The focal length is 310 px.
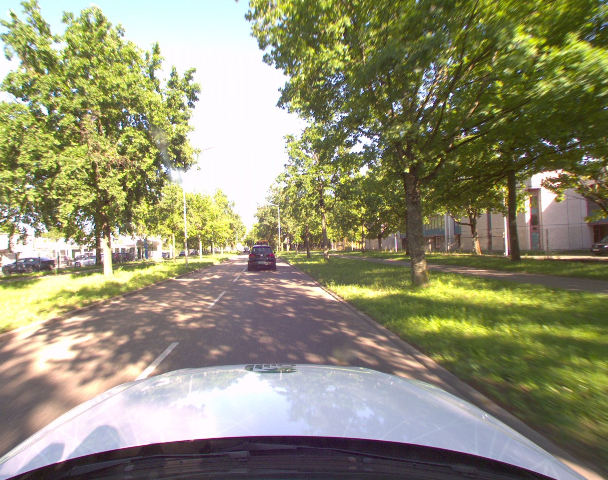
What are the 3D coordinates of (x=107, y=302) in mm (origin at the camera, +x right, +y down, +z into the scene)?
(-6083, 1891, 8952)

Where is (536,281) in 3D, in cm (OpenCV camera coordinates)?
(690, 126, 1043)

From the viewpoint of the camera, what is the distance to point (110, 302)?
356 inches

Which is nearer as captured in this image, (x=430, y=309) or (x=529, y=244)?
(x=430, y=309)

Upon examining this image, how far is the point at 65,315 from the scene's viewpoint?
706 centimetres

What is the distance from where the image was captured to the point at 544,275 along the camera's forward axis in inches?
468

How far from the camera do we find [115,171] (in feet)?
42.1

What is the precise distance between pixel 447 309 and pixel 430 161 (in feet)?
13.7

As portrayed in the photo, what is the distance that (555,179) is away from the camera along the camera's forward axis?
19.7 metres

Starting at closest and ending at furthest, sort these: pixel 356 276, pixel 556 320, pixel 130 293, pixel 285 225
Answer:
pixel 556 320 < pixel 130 293 < pixel 356 276 < pixel 285 225

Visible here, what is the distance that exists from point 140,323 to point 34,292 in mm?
7548

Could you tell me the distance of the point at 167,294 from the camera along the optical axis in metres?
10.4

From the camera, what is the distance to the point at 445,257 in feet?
76.8

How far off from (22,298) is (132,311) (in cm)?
545

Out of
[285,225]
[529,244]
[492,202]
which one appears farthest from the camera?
[285,225]

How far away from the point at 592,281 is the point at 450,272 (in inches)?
156

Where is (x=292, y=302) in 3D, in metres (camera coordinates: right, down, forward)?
(-0.36, 1.68, 8.48)

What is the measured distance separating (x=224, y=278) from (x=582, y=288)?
41.5 feet

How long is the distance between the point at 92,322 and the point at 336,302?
233 inches

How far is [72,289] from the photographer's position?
11236 millimetres

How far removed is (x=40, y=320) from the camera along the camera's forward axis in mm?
6350

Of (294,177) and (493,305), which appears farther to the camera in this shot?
(294,177)
